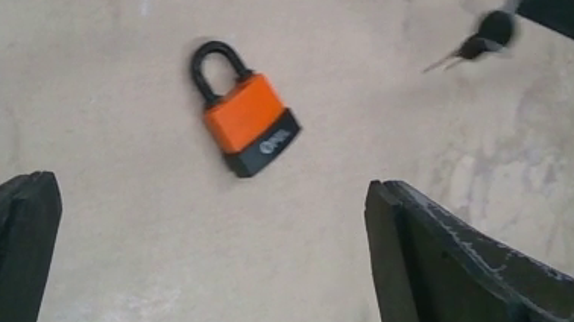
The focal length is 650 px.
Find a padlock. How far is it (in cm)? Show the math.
Position in the image: (251, 122)
Endpoints: (194, 53), (274, 158)
Size in the image = √((274 - 194)² + (158 - 53)²) = 132 px
Real size ≈ 7.2 cm
Depth = focal length · real size / size in the image = 650 · 7.2 / 132 = 35.5 cm
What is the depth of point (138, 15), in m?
0.34
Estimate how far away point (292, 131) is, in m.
0.36
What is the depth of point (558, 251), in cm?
55.5
